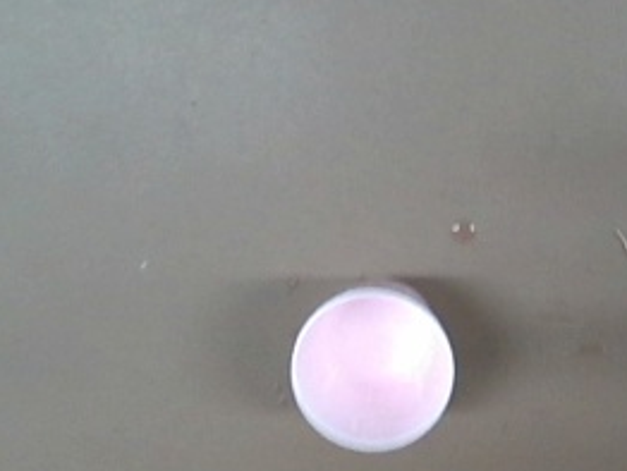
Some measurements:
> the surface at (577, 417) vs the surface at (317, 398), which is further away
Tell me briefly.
The surface at (577, 417) lies farther out.
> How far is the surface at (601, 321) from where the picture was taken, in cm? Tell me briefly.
It's roughly 49.5 cm from the lens.
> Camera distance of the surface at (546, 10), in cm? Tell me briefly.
Somewhere near 47.5 cm.
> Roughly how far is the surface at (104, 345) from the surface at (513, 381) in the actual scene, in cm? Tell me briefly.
Looks like 23.0 cm.
